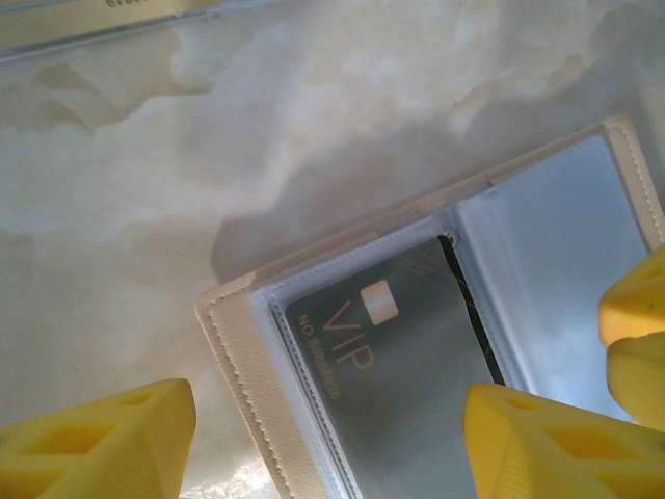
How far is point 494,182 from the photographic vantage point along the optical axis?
0.14m

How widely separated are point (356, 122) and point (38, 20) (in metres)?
0.09

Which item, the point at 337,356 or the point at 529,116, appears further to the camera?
the point at 529,116

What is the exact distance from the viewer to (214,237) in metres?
0.12

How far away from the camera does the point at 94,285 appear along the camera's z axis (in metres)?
0.11

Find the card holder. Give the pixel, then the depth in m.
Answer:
[244, 353], 0.121 m

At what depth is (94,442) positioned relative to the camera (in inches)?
2.83

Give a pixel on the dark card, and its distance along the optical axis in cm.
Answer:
(384, 364), 11.9 cm

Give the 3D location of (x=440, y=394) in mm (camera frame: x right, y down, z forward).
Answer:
(35, 43, 124)

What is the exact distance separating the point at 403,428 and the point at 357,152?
0.282 ft

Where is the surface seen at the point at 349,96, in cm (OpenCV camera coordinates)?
(0.8, -5.0, 13.1)

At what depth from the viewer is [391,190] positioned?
13.3cm

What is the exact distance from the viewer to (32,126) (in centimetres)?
11.1

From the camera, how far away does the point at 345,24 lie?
131 mm

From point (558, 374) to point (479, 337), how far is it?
0.112 ft

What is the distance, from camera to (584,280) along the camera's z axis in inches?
5.56

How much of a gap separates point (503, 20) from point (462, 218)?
7.5cm

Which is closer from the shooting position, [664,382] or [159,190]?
[664,382]

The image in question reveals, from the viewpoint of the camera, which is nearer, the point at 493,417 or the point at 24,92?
the point at 493,417
